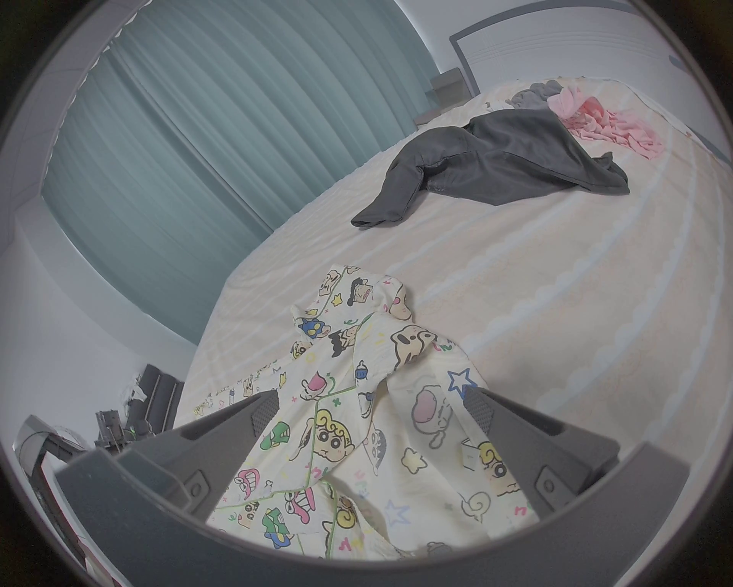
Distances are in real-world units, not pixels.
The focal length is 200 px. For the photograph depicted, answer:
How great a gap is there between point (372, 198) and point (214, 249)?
4.825 feet

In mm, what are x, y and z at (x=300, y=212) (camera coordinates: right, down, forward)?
(-356, -443, 1002)

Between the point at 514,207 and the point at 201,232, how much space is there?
1804 millimetres

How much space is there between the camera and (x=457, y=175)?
29.4cm

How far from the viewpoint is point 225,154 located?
93.8cm

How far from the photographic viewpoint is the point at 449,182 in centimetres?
31.3

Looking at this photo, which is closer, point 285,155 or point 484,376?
point 484,376

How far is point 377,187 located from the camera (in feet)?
1.84

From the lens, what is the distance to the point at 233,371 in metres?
0.37

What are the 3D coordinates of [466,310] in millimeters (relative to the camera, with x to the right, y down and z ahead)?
(102, 17, 187)

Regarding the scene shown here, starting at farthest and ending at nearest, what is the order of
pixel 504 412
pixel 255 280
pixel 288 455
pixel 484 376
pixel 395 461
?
pixel 255 280, pixel 288 455, pixel 484 376, pixel 395 461, pixel 504 412

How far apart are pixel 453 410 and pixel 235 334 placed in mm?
559

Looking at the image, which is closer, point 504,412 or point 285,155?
point 504,412

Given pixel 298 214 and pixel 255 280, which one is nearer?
pixel 255 280

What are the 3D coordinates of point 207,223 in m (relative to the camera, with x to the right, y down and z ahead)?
(-1.190, -0.523, 1.184)

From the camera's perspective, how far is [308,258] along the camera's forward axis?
0.50 m

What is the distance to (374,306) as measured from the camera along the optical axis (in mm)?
243

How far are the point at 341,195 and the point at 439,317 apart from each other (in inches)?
27.56

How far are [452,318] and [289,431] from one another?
229 mm

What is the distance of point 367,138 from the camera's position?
3.700 feet

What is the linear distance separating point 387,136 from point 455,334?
149.1 cm

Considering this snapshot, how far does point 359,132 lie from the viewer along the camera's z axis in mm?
1087

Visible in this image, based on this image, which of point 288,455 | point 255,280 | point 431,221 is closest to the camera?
point 288,455
